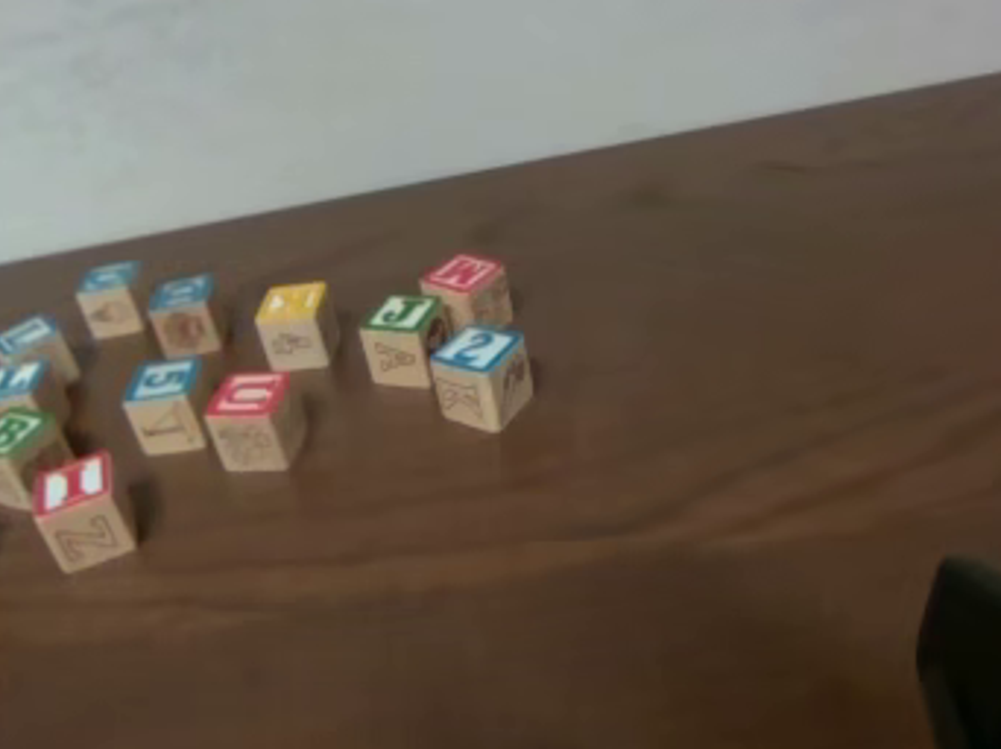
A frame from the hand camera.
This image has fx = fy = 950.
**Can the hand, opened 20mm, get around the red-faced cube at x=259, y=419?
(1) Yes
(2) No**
(2) No

